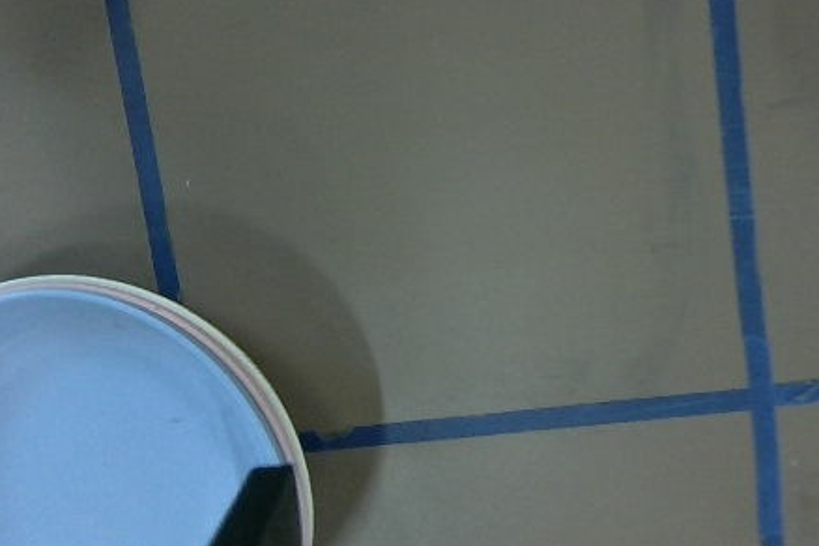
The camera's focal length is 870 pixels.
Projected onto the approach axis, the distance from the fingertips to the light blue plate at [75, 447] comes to 21 centimetres.
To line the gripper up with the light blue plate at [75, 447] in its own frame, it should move 19 centimetres left and 9 centimetres down.
